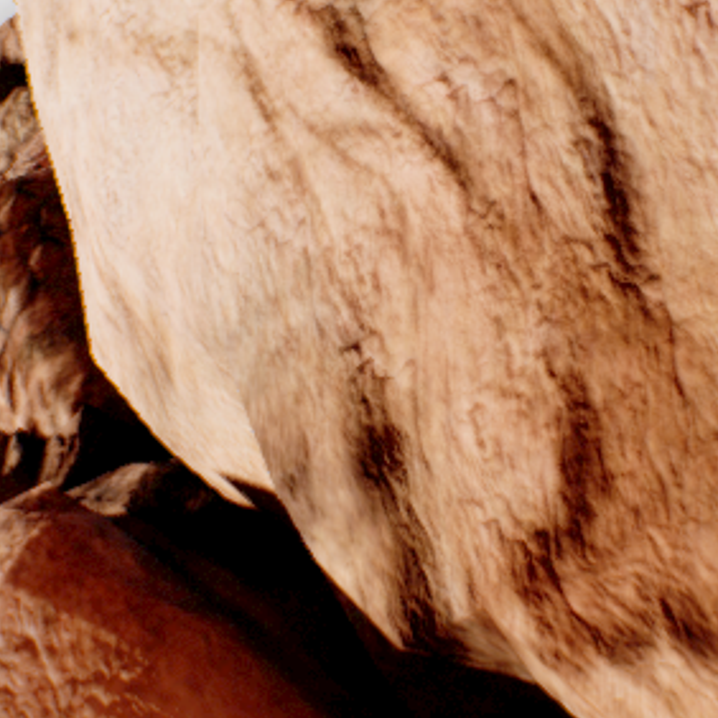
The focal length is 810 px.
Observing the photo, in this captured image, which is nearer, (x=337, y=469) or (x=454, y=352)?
(x=454, y=352)

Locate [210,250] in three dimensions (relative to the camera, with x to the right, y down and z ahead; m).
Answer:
(-0.83, -0.64, 4.71)

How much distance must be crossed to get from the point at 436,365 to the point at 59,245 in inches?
271

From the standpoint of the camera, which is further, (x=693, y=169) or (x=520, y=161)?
(x=520, y=161)

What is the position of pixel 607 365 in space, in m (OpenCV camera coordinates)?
(0.95, 0.02, 3.06)

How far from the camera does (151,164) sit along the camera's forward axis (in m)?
5.52

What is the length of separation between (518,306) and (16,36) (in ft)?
111

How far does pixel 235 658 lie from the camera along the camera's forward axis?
434 centimetres

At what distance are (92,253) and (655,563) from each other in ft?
15.7

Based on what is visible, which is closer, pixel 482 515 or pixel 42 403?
pixel 482 515

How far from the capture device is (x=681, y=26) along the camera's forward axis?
2.47m

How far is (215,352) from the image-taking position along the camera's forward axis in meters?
5.15

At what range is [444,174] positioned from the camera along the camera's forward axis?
333cm

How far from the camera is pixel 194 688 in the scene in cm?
422

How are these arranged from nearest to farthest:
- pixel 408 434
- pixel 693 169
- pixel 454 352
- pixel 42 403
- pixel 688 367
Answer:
pixel 693 169 < pixel 688 367 < pixel 454 352 < pixel 408 434 < pixel 42 403

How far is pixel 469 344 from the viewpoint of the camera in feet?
11.2

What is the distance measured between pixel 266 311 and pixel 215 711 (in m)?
1.88

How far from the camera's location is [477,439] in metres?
3.47

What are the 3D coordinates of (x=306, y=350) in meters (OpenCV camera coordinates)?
(-0.24, -0.07, 4.16)

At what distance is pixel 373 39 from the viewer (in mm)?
3361

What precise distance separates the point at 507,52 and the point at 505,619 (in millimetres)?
2336

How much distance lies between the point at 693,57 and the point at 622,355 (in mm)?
1124

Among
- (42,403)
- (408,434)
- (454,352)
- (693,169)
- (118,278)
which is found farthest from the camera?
(42,403)
